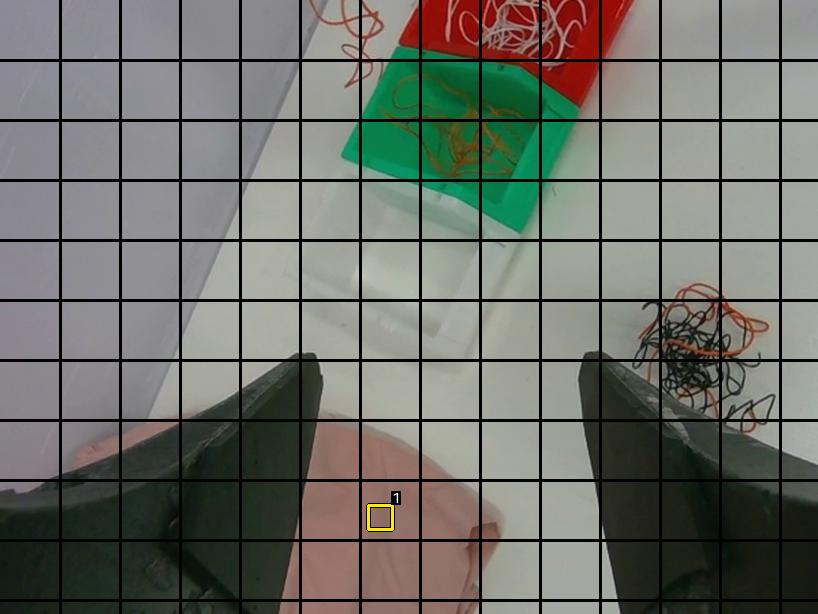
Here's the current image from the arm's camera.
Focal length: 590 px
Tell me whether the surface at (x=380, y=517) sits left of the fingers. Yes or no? Yes.
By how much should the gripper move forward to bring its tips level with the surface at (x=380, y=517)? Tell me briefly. 8.7 centimetres ahead.
